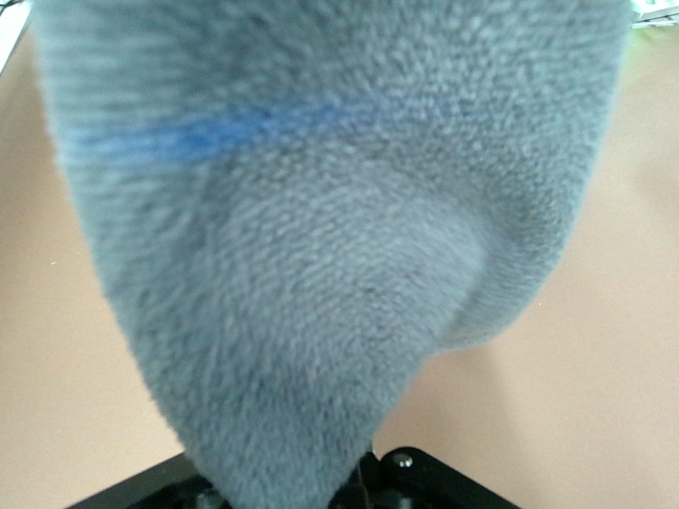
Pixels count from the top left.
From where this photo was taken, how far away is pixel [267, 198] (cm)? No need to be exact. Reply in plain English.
About 9 centimetres from the camera.

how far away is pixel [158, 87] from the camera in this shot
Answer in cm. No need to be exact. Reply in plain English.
It's roughly 8 centimetres from the lens.

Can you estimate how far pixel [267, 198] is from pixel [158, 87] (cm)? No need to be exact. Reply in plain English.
~3 centimetres

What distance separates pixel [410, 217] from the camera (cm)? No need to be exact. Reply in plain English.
It's about 10 centimetres away.

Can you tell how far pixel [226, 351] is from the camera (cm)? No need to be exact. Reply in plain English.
It's 9 centimetres away.

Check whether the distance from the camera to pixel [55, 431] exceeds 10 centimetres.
Yes.

